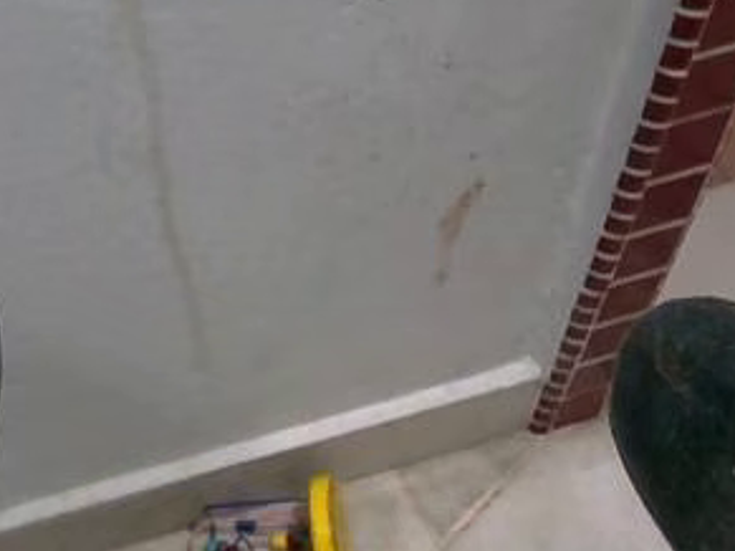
[request] Which lies at the greater depth: the spot at (296, 521) or the spot at (215, 56)? Format: JSON
[reply] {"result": "spot at (296, 521)"}
[request] Guess how far the keys at pixel (274, 549) is from the lens. Answer in centimeters. Format: JSON
[reply] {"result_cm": 83.4}
[request] Which is closest to the camera between the spot at (119, 213) and the spot at (481, 264)? Format: JSON
[reply] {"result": "spot at (119, 213)"}
[request] Would you say the spot at (339, 355) lies more than 50 cm from where the camera is? Format: JSON
[reply] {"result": true}
[request] What distance is the spot at (673, 537) from the camera at (centimeters)? Format: JSON
[reply] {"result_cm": 9.9}
